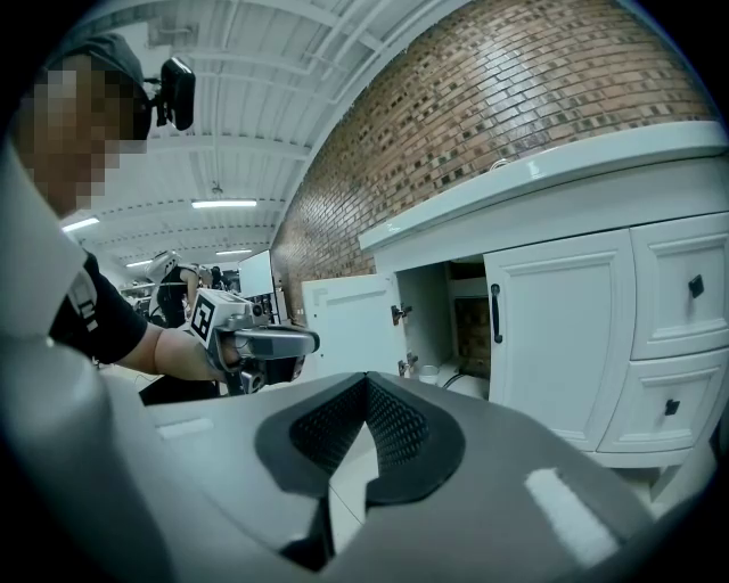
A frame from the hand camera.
Input: In this photo, does the door at pixel (353, 323) lie less than 580 mm from the point the shot was taken from? Yes or no?
Output: Yes
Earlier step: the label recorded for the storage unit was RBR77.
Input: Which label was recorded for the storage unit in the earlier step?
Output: RBR77
Input: How distant is point (330, 185) from point (210, 317)? Reply in plain English.
Output: ~1851 mm
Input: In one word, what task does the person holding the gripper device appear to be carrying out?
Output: Demonstration
Input: In the actual world, point (296, 170) is how far from the door at pixel (353, 323)? Reply in plain English.
Output: I get 2990 mm.
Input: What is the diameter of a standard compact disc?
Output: 12 centimetres
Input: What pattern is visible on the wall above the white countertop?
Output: A brick pattern
Input: Depth of point (296, 170) from the viewer? Reply in plain English.
Output: Approximately 2351 mm.
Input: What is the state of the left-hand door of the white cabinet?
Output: The left-hand door is open.
